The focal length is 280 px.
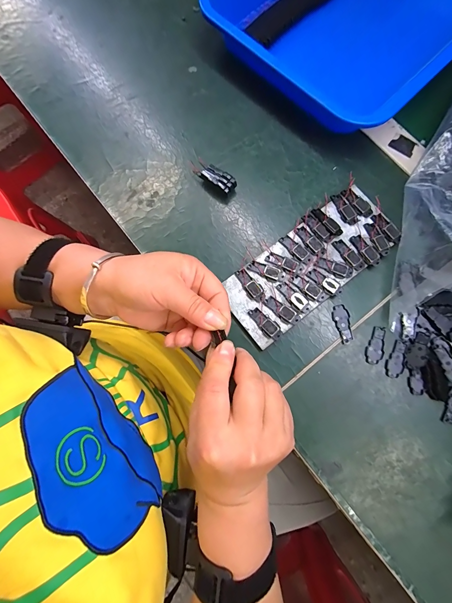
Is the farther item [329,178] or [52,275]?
[329,178]

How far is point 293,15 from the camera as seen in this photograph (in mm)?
354

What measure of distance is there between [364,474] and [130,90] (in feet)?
1.636

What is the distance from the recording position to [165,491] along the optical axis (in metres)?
0.265

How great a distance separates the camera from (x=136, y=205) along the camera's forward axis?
1.024 ft

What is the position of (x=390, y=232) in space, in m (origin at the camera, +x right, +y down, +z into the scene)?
(0.176, -0.074, 0.298)

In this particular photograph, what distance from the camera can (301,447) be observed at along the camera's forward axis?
261mm

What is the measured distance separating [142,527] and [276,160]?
37.3cm

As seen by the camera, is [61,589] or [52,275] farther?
[52,275]

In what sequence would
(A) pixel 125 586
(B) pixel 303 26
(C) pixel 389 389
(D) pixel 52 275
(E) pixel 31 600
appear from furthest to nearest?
(B) pixel 303 26 > (C) pixel 389 389 > (D) pixel 52 275 > (A) pixel 125 586 > (E) pixel 31 600

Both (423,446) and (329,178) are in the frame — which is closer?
(423,446)

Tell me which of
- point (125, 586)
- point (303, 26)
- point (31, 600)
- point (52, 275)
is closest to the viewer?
point (31, 600)

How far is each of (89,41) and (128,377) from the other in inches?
17.02

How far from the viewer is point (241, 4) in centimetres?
35.2

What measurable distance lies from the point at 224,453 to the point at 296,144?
1.106 feet

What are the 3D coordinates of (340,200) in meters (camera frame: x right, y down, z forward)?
(0.126, -0.111, 0.307)

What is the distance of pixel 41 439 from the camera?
190 millimetres

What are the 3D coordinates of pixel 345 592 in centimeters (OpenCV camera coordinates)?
(33.0, 80.1, 76.9)

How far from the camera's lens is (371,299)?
0.294 meters

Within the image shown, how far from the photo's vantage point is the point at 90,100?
344mm

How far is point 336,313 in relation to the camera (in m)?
0.289

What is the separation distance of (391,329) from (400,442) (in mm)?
107

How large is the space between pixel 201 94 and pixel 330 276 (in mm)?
274
